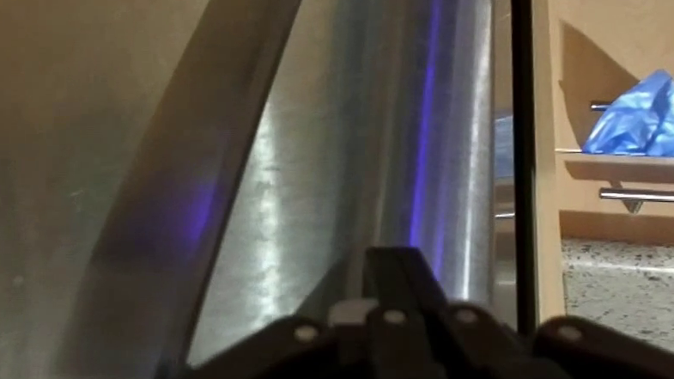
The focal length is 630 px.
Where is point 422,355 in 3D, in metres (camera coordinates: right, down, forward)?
(0.014, 0.029, 0.109)

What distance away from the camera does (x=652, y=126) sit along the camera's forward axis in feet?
2.367

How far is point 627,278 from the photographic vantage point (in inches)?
24.81

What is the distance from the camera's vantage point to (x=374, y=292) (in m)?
0.147

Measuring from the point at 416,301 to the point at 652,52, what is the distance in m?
0.804

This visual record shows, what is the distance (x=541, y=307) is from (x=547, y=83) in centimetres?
26.6

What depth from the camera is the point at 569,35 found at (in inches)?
33.82

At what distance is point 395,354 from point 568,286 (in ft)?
1.942

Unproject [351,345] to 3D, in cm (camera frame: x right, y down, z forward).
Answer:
(0.3, 3.1, 12.5)

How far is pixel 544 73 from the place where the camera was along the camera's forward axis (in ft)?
2.239

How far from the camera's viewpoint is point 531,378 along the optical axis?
3.99 inches

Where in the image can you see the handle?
(191, 176)

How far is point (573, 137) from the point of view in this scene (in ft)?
2.458

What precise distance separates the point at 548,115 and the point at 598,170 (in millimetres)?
110

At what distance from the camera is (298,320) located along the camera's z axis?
0.122 meters
